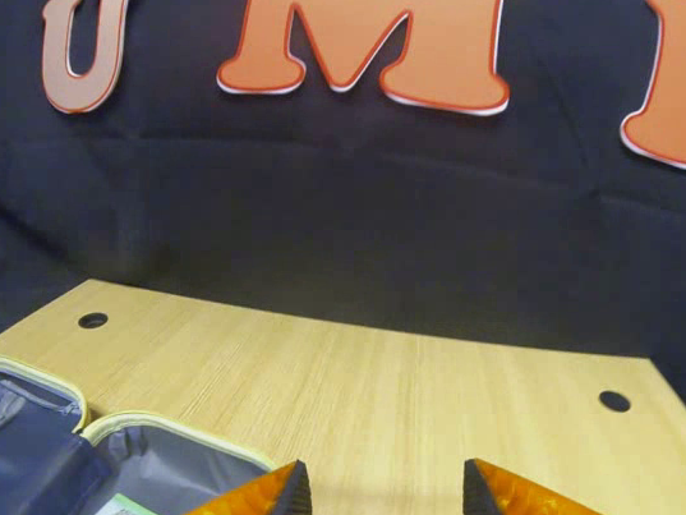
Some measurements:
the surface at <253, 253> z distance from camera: 24 in
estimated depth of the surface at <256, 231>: 23 in
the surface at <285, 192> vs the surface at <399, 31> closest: the surface at <399, 31>
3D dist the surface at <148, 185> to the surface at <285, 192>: 9 in
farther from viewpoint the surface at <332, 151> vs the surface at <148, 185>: the surface at <148, 185>
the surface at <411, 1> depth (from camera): 15 in
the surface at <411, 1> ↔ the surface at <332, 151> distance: 9 in
